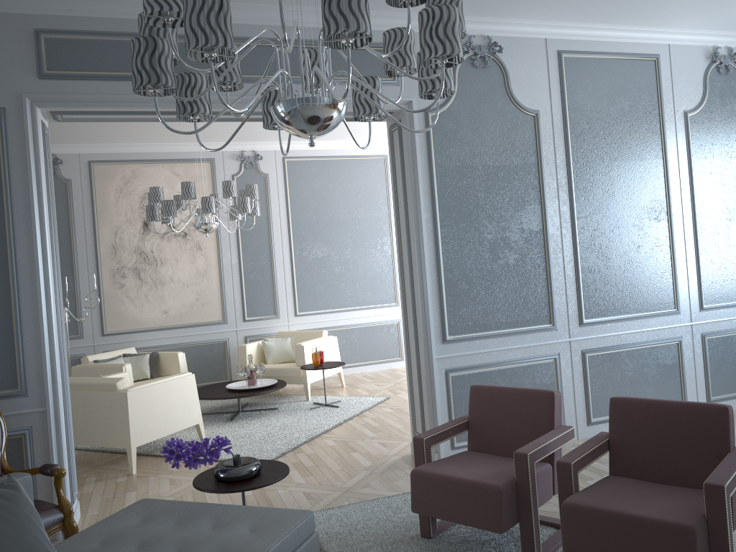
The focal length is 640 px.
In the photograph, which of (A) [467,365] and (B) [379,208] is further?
(B) [379,208]

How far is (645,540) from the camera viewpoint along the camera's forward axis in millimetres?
2073

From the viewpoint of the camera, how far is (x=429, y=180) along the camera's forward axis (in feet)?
12.8

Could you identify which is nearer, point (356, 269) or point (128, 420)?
point (128, 420)

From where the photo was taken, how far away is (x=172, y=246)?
6.91 m

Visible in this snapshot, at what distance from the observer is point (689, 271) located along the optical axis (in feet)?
14.9

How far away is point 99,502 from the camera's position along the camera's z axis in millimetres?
3728

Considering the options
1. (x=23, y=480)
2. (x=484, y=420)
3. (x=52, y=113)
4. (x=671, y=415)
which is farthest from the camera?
(x=52, y=113)

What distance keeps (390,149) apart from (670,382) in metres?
2.54

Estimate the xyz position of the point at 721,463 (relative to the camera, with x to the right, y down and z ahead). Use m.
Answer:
(1.24, 0.69, 2.23)

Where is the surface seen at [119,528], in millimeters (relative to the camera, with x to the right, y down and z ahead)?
(-906, 962, 2325)

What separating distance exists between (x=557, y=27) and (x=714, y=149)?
5.01ft

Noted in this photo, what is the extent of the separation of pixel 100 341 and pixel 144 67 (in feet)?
18.2

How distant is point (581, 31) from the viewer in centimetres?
429

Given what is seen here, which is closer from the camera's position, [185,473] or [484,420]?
[484,420]

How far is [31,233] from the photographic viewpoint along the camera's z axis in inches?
126

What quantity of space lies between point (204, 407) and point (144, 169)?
262cm

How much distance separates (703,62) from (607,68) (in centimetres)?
85

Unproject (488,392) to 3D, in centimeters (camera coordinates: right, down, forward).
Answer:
(58, 61, 306)

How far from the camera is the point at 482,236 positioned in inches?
158

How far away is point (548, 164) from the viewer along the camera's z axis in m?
4.19

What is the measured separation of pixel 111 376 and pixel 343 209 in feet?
11.2

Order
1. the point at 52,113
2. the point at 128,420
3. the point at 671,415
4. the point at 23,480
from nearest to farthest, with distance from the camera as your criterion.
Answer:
the point at 23,480
the point at 671,415
the point at 52,113
the point at 128,420
